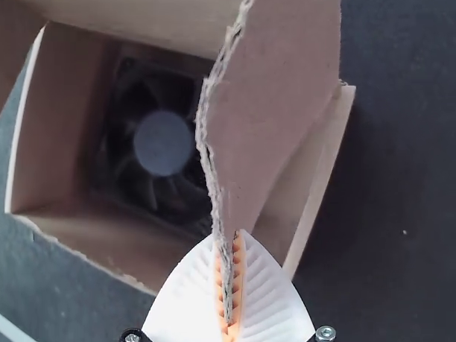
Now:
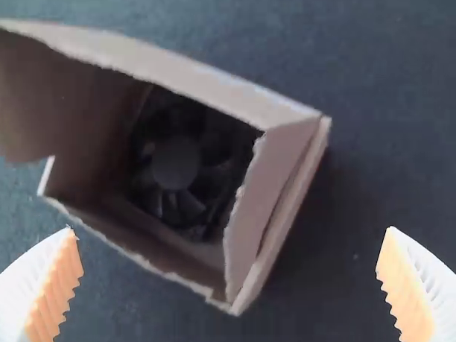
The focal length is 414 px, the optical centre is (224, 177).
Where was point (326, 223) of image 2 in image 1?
[359, 209]
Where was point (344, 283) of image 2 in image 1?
[383, 277]
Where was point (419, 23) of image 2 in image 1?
out of view
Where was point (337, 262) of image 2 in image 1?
[374, 254]
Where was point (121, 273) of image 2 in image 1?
hidden
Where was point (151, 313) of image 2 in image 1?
hidden
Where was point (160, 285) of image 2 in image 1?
hidden
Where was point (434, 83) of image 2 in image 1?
out of view
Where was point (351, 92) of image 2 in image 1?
[374, 42]
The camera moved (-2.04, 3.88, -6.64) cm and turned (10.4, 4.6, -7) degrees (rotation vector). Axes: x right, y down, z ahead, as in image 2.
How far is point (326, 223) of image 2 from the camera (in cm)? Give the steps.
Same point in image 1: (359, 209)
Lens distortion: too large to triangulate
Depth: about 31.6 cm
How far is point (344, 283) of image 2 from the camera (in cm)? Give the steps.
Same point in image 1: (383, 277)
Lens distortion: too large to triangulate
Depth: about 30.8 cm
